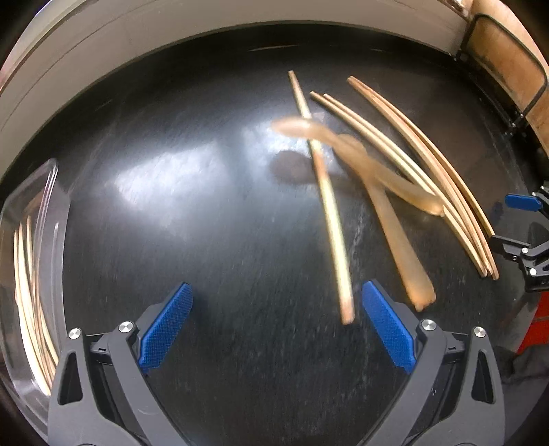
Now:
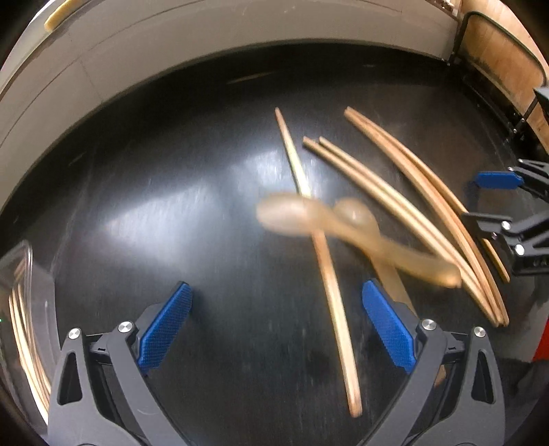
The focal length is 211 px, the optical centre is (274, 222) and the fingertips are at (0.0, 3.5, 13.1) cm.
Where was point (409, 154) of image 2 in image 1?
[406, 120]
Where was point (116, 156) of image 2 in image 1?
[142, 105]
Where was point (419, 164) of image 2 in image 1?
[416, 130]
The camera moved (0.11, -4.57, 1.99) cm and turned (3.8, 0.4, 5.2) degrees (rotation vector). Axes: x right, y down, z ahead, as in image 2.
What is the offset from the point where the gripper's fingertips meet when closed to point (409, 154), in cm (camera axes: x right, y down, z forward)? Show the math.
In image 1: (406, 120)
Lens distortion: too large to triangulate
Depth ≈ 14.9 cm
Right of the camera ≈ 11.7 cm
Down from the camera ≈ -5.9 cm
Offset = (right, down, depth) − fingertips = (11.7, -5.9, 14.9) − (0.0, 3.5, 13.1) = (11.7, -9.4, 1.8) cm
Is that point where the fingertips would close? no
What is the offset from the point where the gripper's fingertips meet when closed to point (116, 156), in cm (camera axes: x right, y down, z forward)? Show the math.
In image 1: (142, 105)
Lens distortion: too large to triangulate
Depth ≈ 16.6 cm
Right of the camera ≈ -16.4 cm
Down from the camera ≈ -6.8 cm
Offset = (right, down, depth) − fingertips = (-16.4, -6.8, 16.6) − (0.0, 3.5, 13.1) = (-16.4, -10.3, 3.5) cm
Is that point where the fingertips would close? no
